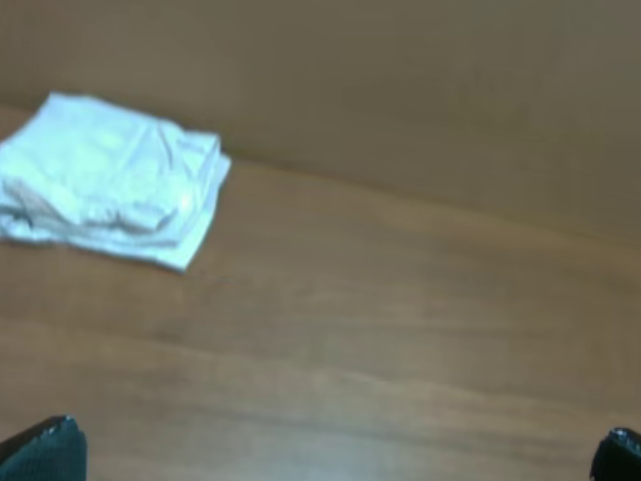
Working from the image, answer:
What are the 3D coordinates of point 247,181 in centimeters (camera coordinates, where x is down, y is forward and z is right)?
(-9.3, 86.5, -11.5)

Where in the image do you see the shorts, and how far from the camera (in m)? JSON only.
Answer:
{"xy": [103, 201], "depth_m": 0.701}

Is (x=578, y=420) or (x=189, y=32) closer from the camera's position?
(x=578, y=420)

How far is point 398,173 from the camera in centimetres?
91.1

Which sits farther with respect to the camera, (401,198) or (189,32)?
(401,198)

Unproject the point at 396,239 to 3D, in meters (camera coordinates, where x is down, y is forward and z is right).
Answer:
(-0.001, 0.851, 0.121)

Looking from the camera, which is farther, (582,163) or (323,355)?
(582,163)

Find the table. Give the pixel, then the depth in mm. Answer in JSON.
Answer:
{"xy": [358, 370], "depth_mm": 666}

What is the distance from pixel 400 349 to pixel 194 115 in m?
0.478

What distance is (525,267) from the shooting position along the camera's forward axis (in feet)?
2.896

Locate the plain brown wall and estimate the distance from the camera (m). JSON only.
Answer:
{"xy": [390, 72], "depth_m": 0.782}

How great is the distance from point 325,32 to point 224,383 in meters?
0.482

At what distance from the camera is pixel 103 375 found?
1.922ft

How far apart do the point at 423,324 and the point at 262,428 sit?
0.905 feet

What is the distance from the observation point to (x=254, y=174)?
878 mm

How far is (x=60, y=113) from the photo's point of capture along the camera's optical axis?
803 millimetres

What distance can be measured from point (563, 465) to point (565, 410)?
82mm

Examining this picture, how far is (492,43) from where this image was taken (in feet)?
2.435

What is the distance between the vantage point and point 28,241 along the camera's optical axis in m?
0.685

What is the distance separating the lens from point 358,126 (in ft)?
2.794
